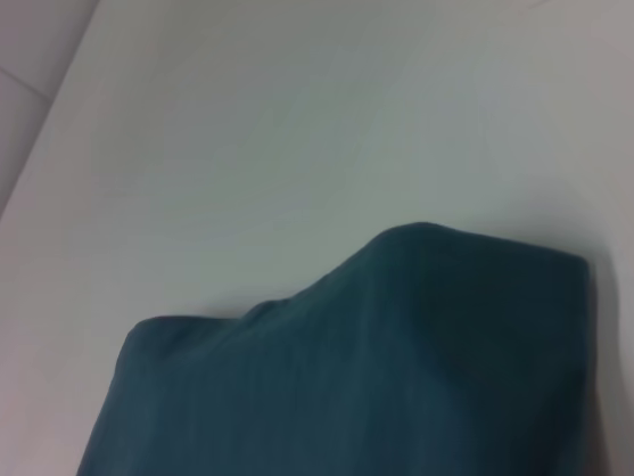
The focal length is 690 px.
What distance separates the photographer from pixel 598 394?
0.229m

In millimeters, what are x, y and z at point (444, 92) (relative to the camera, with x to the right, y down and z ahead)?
(66, -75, 355)

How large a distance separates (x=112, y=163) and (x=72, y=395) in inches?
9.45

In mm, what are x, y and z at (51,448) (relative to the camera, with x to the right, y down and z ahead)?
(-177, 140, 466)

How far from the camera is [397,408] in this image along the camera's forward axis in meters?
0.223

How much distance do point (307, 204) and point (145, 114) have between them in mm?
309

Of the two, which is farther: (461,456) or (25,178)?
(25,178)

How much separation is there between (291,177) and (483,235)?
17.5cm

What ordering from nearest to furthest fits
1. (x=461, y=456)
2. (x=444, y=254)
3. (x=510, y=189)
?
(x=461, y=456), (x=444, y=254), (x=510, y=189)

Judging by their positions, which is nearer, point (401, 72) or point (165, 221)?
point (401, 72)

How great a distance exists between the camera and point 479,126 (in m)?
0.325

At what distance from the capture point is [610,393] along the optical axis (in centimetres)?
22.7

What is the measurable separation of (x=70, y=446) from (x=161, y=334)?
122 millimetres

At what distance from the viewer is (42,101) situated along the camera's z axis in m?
0.901

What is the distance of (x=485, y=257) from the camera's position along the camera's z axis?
0.252 metres

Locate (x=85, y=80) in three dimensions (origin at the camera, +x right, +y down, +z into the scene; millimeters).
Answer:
(-277, -189, 830)

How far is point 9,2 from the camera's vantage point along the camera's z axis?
88.1 cm

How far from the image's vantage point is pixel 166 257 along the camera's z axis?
48.1 centimetres

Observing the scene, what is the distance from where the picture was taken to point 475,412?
0.211 m

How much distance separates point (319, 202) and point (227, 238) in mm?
80

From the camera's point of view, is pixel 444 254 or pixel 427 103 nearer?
pixel 444 254

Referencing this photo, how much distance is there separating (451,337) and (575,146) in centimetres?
10.8

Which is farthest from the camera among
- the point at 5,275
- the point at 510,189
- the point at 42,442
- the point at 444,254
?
the point at 5,275
